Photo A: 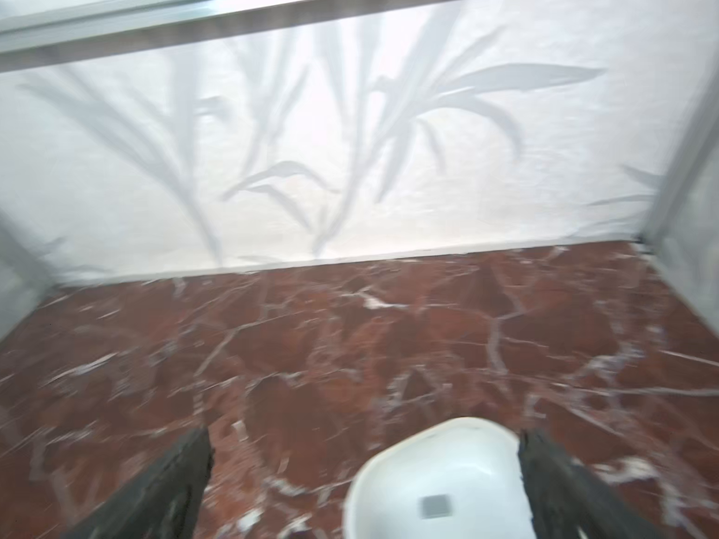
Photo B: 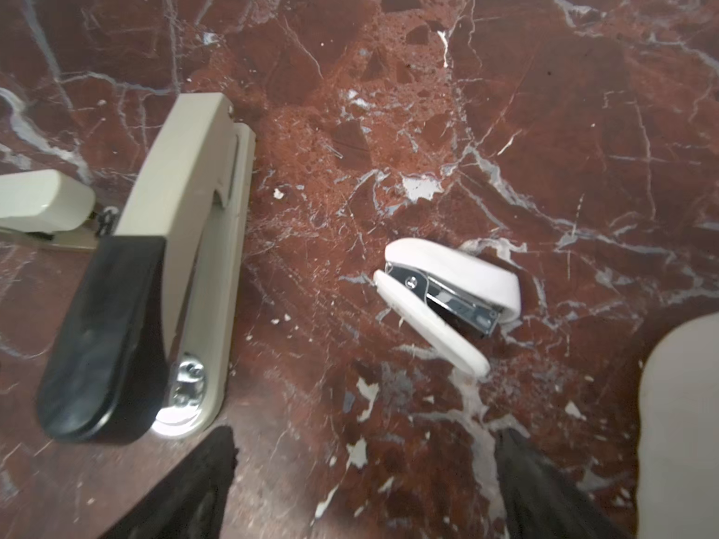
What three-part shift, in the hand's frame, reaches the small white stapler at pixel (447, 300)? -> right: 3.8 cm, then up: 1.5 cm, then forward: 4.9 cm
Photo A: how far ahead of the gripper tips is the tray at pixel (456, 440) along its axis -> 13.1 cm
